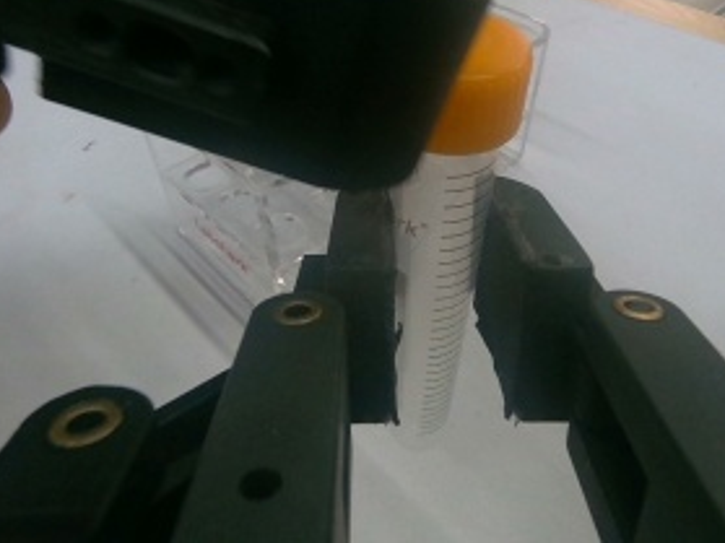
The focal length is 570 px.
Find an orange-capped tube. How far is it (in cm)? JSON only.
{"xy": [443, 198], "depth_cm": 7.9}
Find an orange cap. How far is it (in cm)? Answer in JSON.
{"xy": [484, 107], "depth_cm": 6.5}
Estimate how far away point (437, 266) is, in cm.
8.7
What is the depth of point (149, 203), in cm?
26.6
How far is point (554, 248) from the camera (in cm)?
7.7
